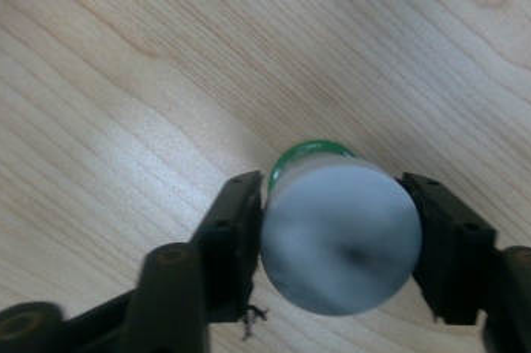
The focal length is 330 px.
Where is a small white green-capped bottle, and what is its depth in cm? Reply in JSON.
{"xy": [341, 234], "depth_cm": 8.1}
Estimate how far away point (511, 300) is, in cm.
6.2
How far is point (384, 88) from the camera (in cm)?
12.4
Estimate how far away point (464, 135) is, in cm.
13.0
